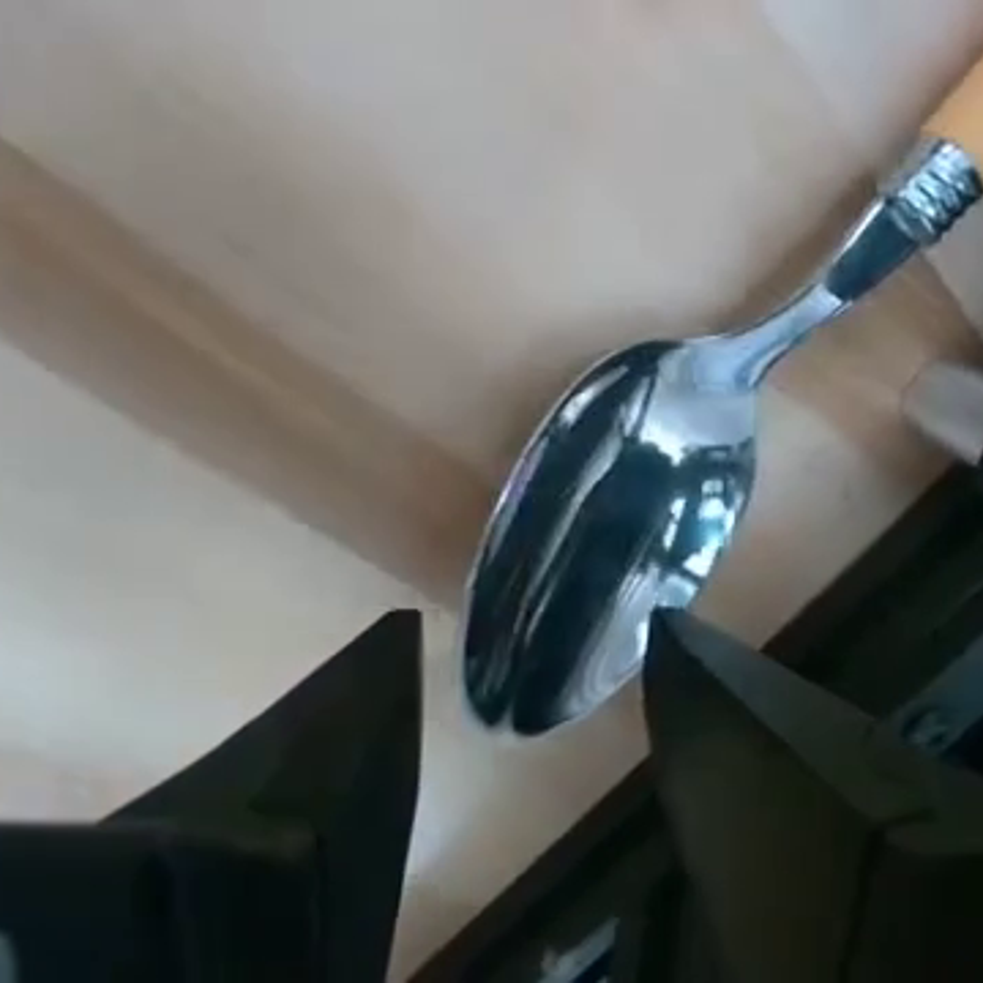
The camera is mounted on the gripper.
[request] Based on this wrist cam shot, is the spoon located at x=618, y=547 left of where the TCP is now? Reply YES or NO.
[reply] NO
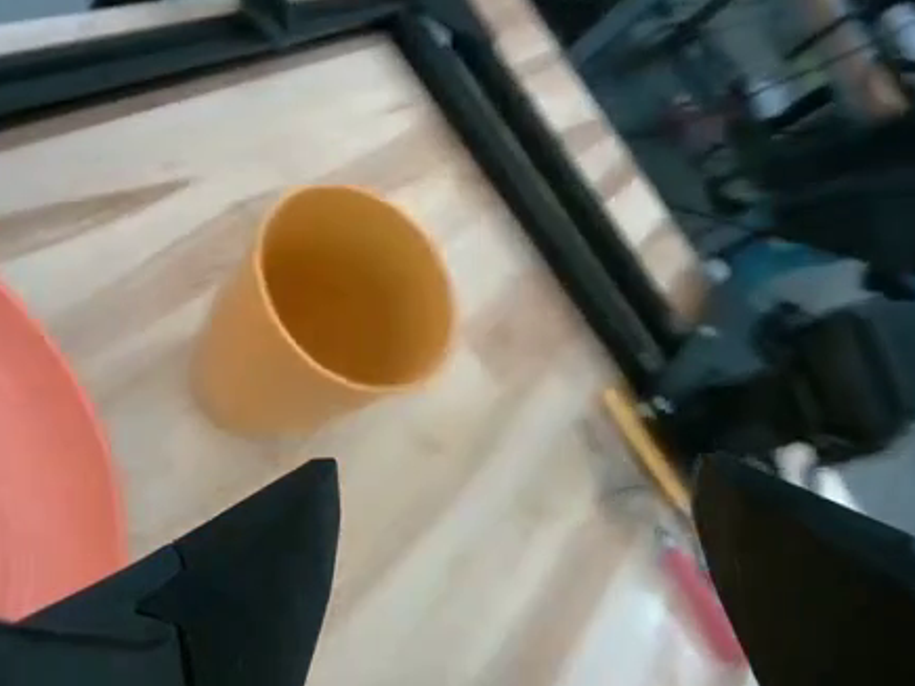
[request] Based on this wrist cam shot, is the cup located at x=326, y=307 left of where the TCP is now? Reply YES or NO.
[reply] YES
